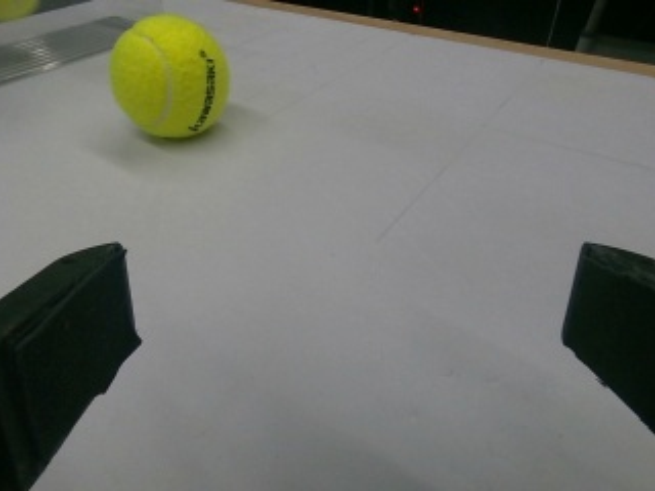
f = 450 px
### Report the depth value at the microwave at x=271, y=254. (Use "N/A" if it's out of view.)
N/A

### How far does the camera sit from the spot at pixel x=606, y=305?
3.2 inches.

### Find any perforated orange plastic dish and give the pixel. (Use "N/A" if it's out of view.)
N/A

